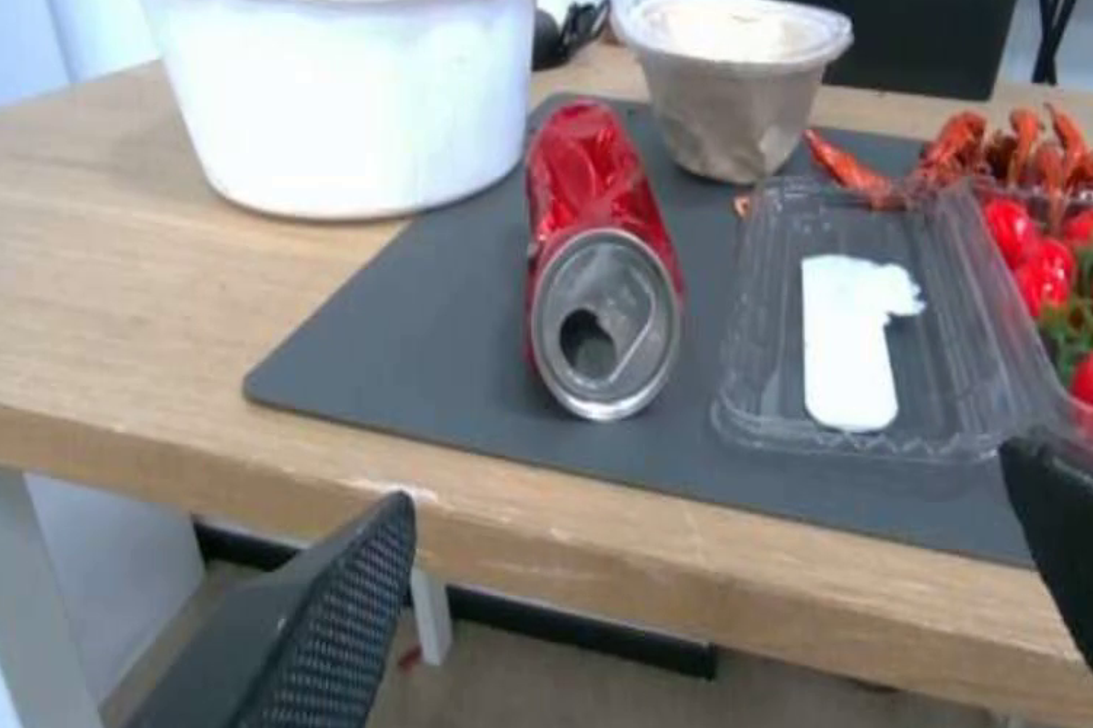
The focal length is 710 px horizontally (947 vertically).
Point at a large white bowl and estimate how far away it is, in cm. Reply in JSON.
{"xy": [351, 88], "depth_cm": 34.5}
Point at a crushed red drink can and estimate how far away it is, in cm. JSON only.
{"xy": [603, 265], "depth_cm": 24.5}
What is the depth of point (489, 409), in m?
0.267
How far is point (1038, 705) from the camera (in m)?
0.201
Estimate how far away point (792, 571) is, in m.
0.215
